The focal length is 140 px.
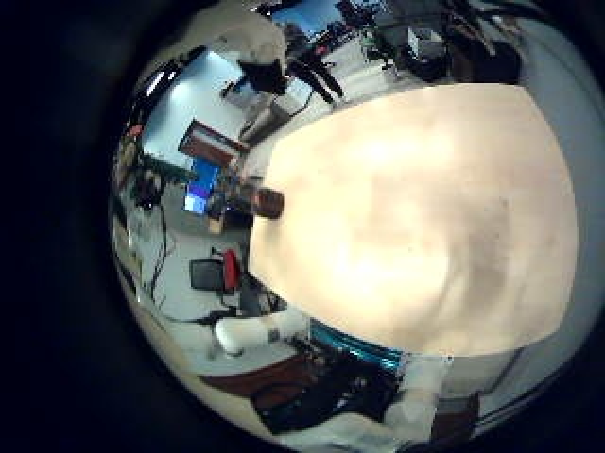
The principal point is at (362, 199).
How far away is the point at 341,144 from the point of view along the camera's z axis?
471mm

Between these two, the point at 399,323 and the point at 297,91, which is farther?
the point at 297,91

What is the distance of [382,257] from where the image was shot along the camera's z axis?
307mm

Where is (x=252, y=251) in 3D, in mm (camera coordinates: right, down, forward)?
(-557, 264, 572)

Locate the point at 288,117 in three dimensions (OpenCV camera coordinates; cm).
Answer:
(-154.2, -168.7, 245.7)

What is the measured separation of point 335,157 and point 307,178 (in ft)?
0.448

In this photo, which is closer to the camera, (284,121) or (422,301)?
(422,301)

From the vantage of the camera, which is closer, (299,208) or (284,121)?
(299,208)

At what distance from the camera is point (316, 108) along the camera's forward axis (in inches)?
83.52

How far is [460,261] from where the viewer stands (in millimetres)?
233

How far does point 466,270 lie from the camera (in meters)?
0.222

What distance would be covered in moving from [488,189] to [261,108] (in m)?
4.387

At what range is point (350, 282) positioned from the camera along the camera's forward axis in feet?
1.056

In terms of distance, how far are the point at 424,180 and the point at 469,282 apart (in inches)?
9.51

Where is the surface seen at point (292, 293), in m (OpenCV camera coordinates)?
(-0.241, 0.319, 0.393)

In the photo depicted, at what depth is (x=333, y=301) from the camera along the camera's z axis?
32.5 cm

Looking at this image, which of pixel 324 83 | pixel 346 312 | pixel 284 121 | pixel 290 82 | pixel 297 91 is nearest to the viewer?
pixel 346 312

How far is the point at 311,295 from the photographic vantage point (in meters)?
0.361

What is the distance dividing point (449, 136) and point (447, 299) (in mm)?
375

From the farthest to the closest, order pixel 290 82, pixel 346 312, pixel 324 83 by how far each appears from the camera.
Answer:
pixel 324 83 > pixel 290 82 > pixel 346 312

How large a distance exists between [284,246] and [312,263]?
0.160m

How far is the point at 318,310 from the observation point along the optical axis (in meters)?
0.335

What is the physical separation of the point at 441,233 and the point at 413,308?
17.3 centimetres
